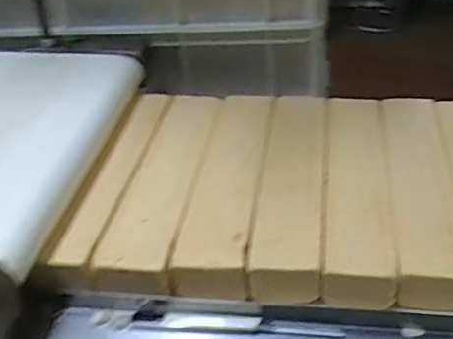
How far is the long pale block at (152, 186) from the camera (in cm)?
69.1
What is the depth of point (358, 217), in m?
0.663
